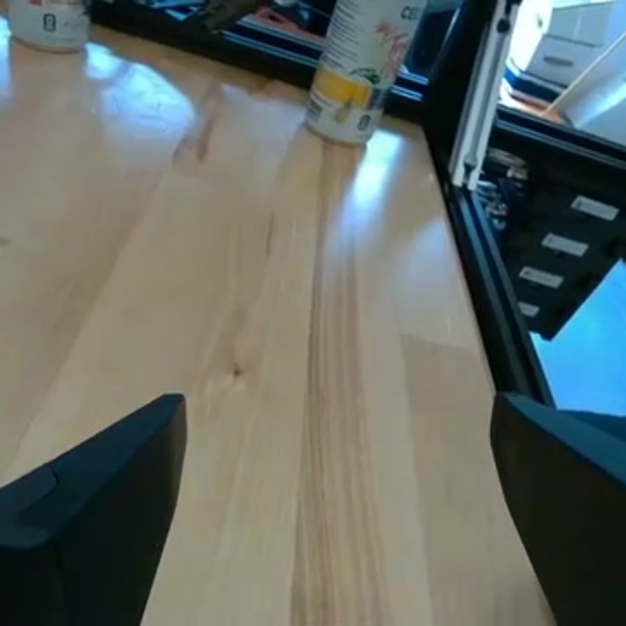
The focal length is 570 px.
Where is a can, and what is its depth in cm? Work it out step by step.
Position in the image: (372, 25)
Endpoints: (324, 52), (395, 75)
Apparent size = √((395 - 324)² + (75 - 52)²) = 75 px
Real size ≈ 5.3 cm
Distance = focal length · real size / apparent size = 570 · 5.3 / 75 = 40.3 cm
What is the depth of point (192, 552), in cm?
17.4
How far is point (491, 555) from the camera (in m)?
0.20
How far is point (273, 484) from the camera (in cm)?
20.0
